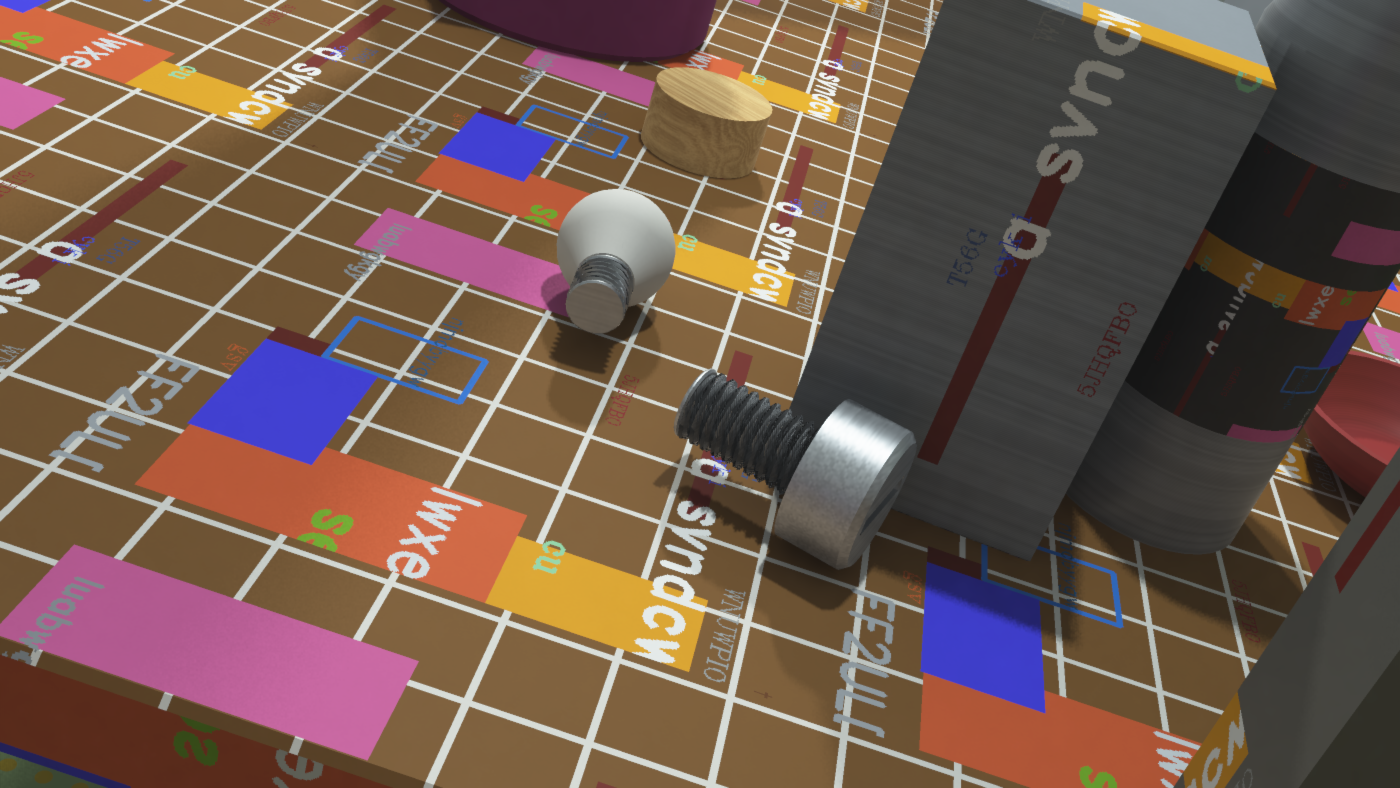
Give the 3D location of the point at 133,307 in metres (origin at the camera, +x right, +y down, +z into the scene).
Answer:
(-0.143, -0.022, 0.362)

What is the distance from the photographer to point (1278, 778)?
0.255 meters

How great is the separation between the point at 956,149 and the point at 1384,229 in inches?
4.35

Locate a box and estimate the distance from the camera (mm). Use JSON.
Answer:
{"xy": [1031, 240], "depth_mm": 336}

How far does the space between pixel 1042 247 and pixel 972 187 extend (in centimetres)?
2.2

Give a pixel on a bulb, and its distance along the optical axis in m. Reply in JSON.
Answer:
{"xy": [613, 256], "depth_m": 0.401}

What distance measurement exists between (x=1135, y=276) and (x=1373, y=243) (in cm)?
6.6

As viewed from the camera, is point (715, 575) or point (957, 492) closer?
point (715, 575)

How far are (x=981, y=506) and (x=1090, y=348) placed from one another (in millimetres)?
53

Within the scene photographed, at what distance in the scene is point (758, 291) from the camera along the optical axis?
464 mm

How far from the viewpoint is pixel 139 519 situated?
0.300m

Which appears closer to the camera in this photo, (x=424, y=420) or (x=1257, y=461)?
(x=424, y=420)

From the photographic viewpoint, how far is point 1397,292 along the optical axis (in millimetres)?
633

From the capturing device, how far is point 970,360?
0.354 metres

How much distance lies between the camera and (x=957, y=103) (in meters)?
0.325

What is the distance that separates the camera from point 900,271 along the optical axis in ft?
1.141

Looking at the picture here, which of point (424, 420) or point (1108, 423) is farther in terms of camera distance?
point (1108, 423)

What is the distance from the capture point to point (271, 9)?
54.5 cm

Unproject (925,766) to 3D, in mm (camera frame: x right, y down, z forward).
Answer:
(48, 79, 304)
